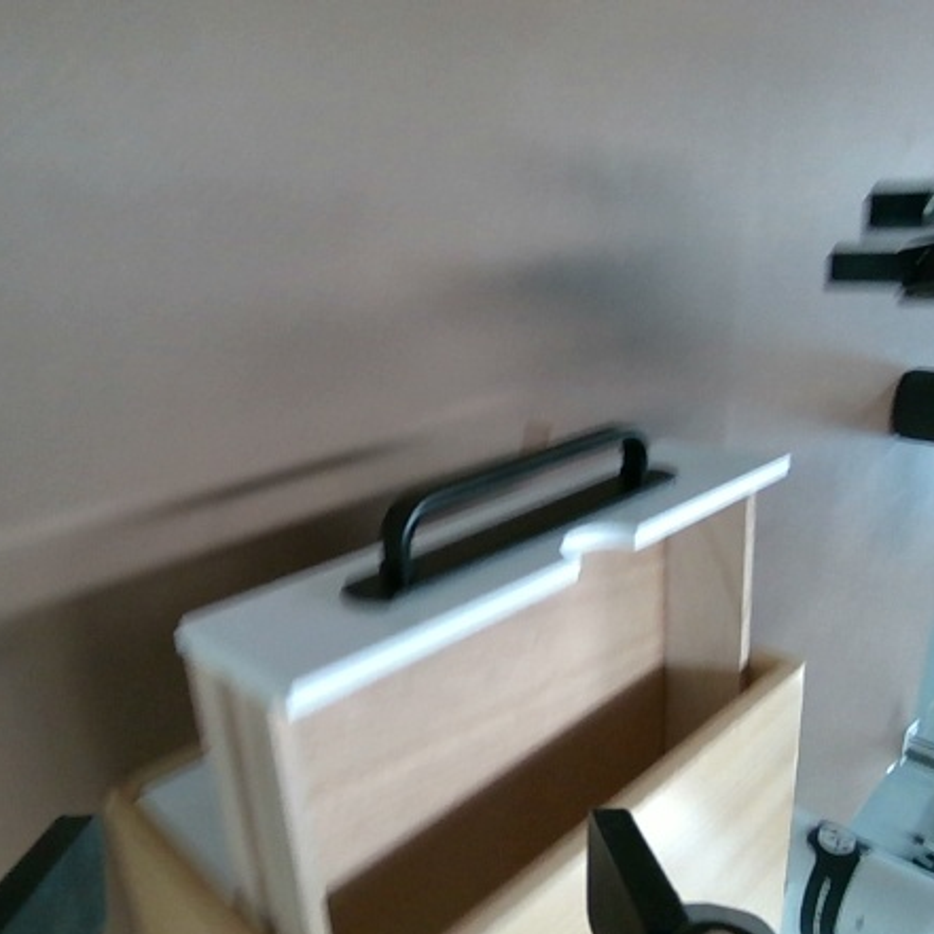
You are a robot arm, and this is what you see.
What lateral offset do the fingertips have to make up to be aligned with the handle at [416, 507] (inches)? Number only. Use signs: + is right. 0.6
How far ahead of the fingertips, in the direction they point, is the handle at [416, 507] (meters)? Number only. 0.168
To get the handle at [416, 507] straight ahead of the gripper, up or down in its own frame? up
